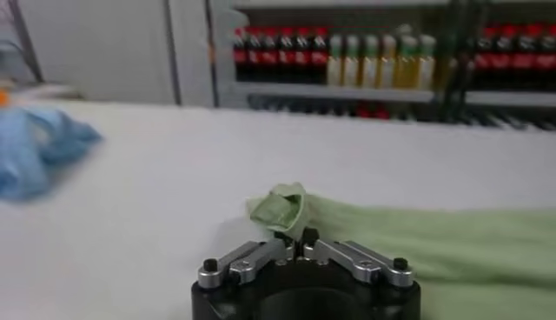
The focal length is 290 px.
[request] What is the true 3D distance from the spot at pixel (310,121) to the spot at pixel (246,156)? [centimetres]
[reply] 19.8 cm.
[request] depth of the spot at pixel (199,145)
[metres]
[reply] 0.466 m.
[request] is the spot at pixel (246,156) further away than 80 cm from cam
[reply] No.
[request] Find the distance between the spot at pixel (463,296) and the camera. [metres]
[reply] 0.216 m.
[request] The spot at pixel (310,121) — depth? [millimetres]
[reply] 571 mm.
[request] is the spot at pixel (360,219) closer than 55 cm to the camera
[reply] Yes.
